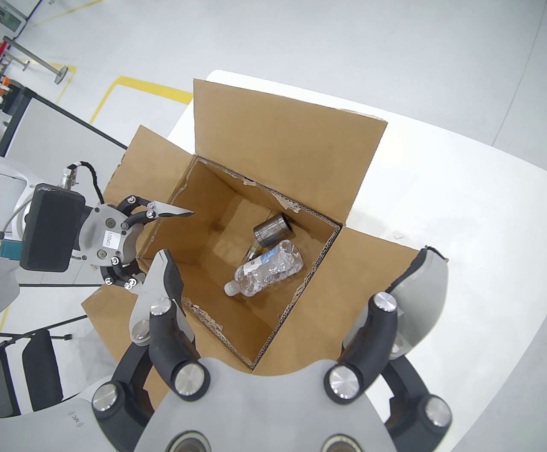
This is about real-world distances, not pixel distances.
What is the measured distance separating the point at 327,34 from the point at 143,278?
1.79 m

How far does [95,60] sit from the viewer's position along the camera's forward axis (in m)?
2.32

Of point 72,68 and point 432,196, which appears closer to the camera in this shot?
point 432,196

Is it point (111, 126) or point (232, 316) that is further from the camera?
point (111, 126)

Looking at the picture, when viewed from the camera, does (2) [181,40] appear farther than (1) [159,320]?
Yes

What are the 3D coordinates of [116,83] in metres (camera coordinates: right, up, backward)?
(-1.619, 1.545, -1.992)

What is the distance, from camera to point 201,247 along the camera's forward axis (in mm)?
526

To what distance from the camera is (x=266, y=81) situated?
58.3cm

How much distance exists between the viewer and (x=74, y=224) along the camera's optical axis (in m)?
0.16

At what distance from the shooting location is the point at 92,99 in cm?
209.6

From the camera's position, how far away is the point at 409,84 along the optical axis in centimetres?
102.9

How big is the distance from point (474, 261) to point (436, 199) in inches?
4.87

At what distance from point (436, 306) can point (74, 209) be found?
0.24m

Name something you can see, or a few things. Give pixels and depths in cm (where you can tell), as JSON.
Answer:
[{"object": "open cardboard box", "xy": [277, 129], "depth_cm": 26.6}, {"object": "crushed clear plastic bottle", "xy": [269, 267]}, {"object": "dark metal cylinder", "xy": [272, 228], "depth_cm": 43.1}, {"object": "white table", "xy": [448, 180], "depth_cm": 36.9}]

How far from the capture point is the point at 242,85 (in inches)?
24.00

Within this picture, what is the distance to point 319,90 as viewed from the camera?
1217mm

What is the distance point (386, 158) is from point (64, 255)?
517 millimetres

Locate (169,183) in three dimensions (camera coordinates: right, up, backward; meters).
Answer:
(-0.195, 0.088, -0.393)
